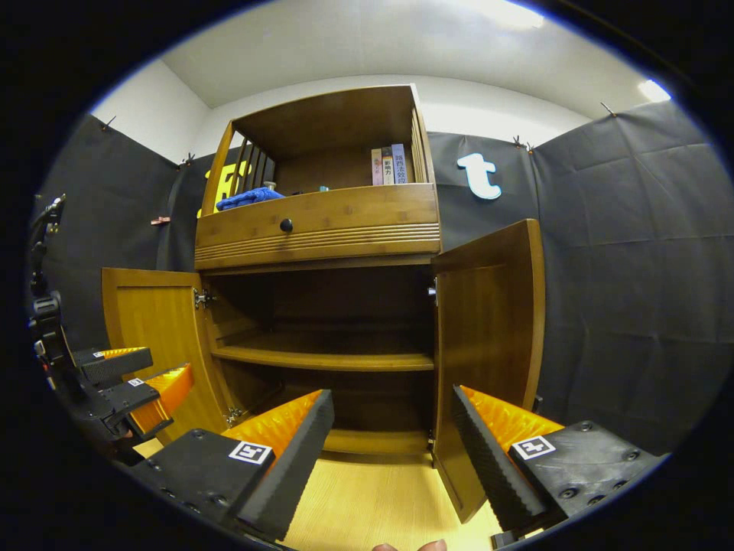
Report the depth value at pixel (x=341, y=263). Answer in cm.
It's roughly 45 centimetres from the lens.

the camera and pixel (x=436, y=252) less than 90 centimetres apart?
yes

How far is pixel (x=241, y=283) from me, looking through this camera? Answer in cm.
It's 68 centimetres away.

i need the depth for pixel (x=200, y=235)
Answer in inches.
Pixel (x=200, y=235) sits about 19 inches away.

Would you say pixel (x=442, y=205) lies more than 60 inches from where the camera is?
no

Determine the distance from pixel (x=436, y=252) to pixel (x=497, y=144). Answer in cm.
~109 centimetres

